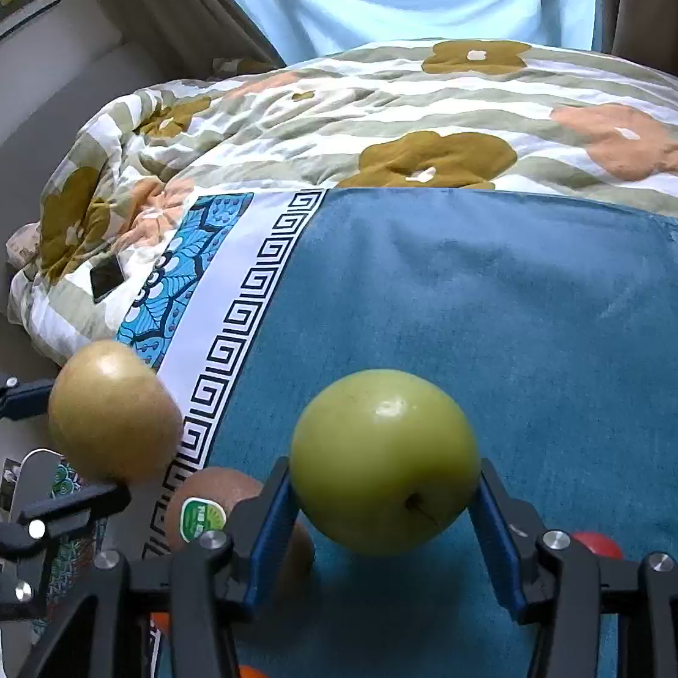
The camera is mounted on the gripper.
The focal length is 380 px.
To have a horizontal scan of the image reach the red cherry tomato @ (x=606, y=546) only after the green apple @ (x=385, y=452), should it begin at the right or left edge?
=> Left
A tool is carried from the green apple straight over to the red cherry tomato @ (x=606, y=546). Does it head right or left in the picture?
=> Right
